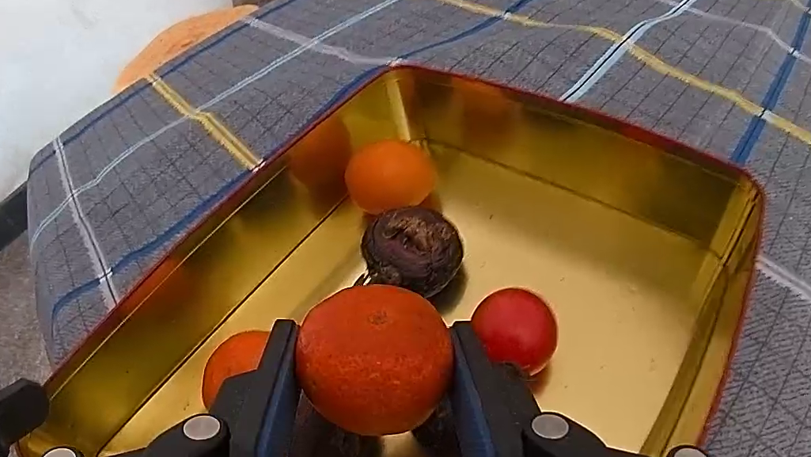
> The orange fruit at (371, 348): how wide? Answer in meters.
0.034 meters
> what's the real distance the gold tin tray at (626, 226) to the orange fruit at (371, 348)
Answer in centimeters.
14.3 centimeters
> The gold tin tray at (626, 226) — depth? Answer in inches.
7.4 inches
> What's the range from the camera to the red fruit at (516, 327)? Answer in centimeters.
14.6 centimeters
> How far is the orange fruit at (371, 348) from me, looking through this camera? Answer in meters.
0.099 meters
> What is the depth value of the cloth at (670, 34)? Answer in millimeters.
279 millimeters
